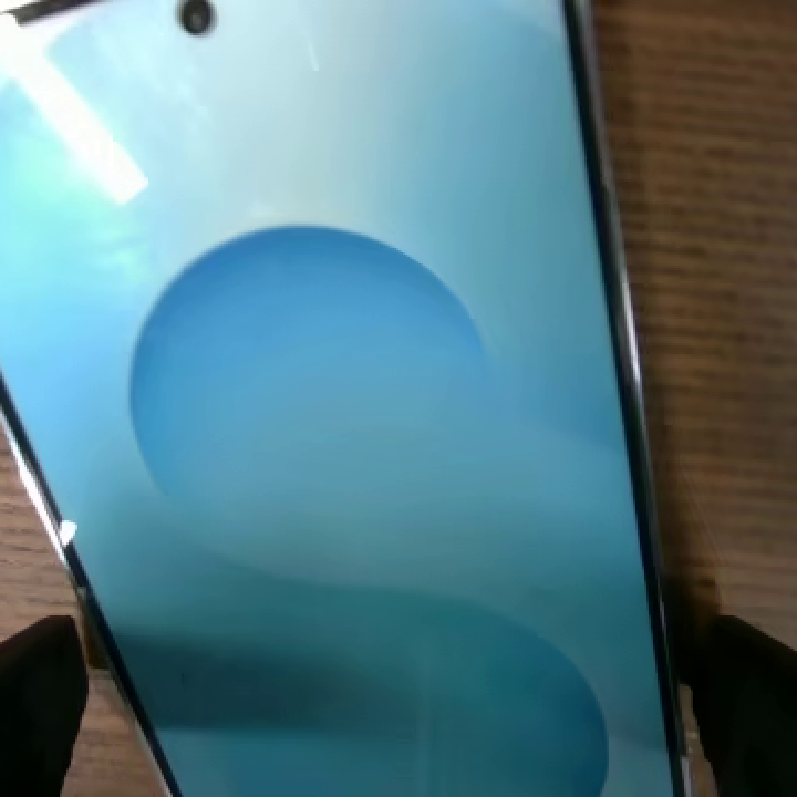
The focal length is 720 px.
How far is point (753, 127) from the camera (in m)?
0.077
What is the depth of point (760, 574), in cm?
9.4
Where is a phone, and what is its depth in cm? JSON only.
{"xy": [260, 198], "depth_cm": 7.7}
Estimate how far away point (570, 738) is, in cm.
9.9
